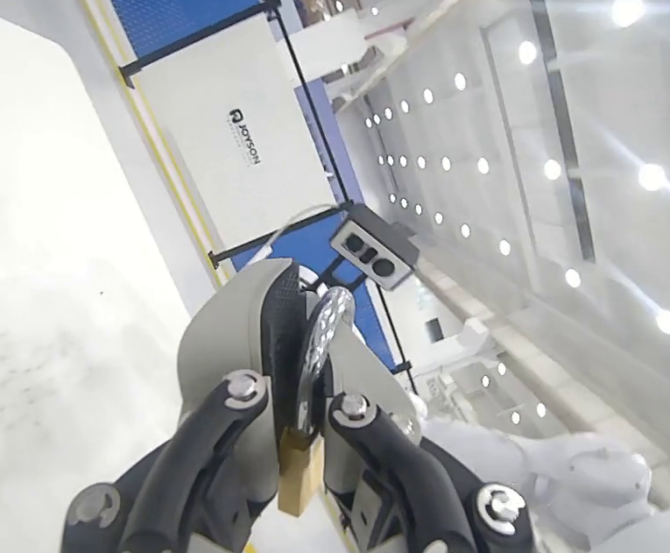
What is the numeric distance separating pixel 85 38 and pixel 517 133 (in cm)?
550.4

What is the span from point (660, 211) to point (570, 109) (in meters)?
1.609

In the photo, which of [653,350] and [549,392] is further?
[549,392]

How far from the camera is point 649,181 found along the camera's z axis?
4901 millimetres

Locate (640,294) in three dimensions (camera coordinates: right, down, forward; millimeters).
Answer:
(3963, 228, 5529)

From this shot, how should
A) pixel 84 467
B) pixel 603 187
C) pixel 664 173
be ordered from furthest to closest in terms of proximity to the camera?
pixel 603 187, pixel 664 173, pixel 84 467

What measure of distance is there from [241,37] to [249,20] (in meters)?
0.122

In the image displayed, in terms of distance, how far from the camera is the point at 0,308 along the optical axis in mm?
304

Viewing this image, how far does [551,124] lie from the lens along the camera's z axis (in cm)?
564.4

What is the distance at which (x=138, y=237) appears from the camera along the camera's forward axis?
0.603 metres

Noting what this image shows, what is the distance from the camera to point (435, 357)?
7.380 m

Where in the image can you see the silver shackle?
(323, 337)

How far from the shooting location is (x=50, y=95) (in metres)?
0.494

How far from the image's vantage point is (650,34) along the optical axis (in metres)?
4.301

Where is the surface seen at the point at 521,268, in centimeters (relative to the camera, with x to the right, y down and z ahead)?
(310.0, -12.6, 714.3)

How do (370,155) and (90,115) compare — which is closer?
(90,115)

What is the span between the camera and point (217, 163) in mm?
3271

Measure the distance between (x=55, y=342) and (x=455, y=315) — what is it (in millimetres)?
7918
